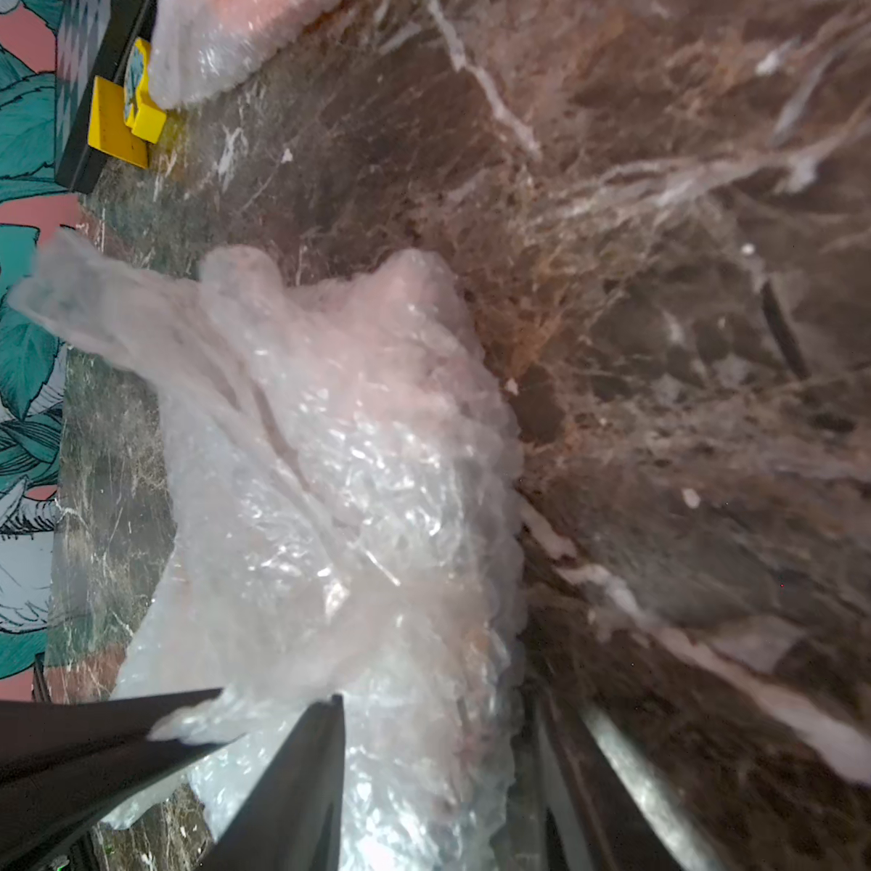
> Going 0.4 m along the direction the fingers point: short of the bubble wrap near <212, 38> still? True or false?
False
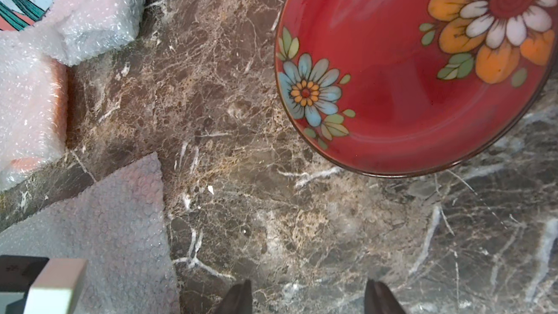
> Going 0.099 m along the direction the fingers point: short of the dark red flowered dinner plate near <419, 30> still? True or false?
True
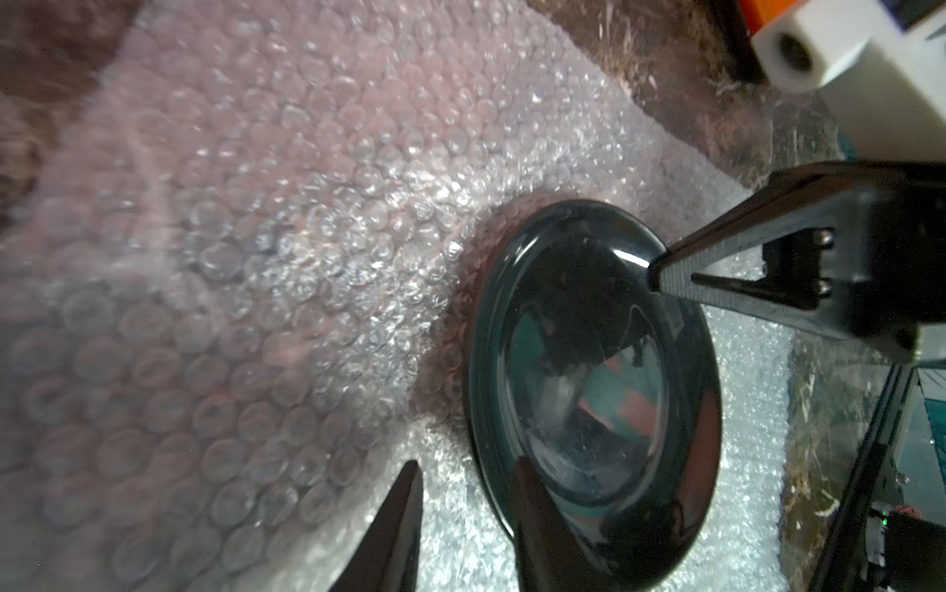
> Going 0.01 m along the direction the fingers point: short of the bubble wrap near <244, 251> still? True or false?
True
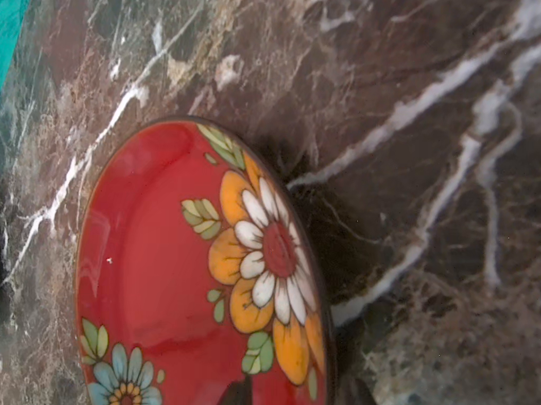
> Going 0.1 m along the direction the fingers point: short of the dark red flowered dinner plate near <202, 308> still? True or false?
False
